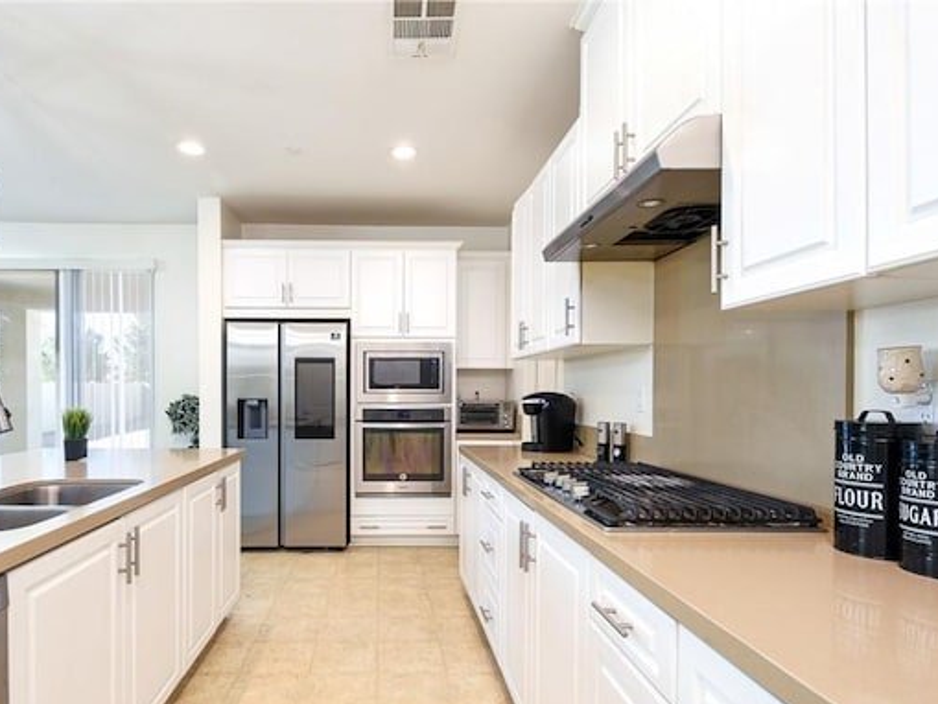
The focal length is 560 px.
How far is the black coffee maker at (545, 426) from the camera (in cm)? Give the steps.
Endpoints: (548, 391), (548, 452)
True size ~ 32.4 cm
Apparent size = 452 - 391 = 61 px
Distance = focal length * true size / apparent size = 560 * 32.4 / 61 = 297.4 cm
